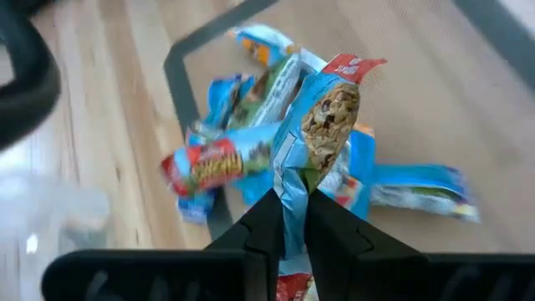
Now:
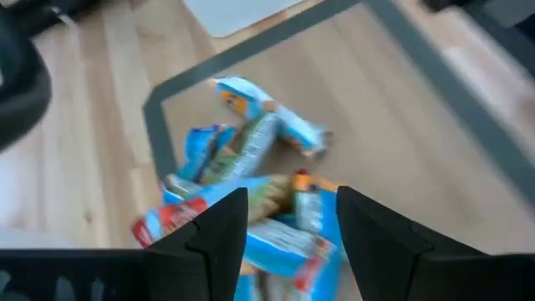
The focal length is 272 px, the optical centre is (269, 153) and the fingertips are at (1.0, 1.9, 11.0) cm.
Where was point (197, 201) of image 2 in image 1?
[223, 142]
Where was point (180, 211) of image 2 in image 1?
[208, 152]
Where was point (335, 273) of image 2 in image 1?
[365, 213]
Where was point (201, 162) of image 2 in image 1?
[225, 110]
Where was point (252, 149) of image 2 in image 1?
[276, 93]
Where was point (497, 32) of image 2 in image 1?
out of view
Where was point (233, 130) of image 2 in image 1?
[255, 79]
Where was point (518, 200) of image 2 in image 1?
out of view
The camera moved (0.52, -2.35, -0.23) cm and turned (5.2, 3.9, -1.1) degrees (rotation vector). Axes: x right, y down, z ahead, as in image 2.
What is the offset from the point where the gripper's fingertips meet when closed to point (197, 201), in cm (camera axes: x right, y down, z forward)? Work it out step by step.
In image 1: (223, 142)
Lens distortion: small
Corrected for the turn = (223, 142) rotated by (-5.2, -3.9, 1.1) degrees = (204, 166)
Disparity in y = 166 - 201 = -35 px
Pixels from centre = 166 - 153 = 13 px
Depth = (focal length × move down - pixels from centre × move ahead) / disparity = (272 × (-2.35) - 13 × (-0.23)) / (-35) = (-639.2 - (-2.99)) / (-35) = -636.21 / (-35) = 18.2 cm
Right of the camera = (x - centre x) × depth / focal length = (197 - 269) × 18.2 / 272 = -4.8 cm
Down from the camera = (y - centre y) × depth / focal length = (201 - 153) × 18.2 / 272 = 3.2 cm
Offset = (right, down, depth) - fingertips = (-4.8, 3.2, 18.2) - (1.0, 1.9, 11.0) = (-5.8, 1.3, 7.2) cm
Is that point where the fingertips would close? no
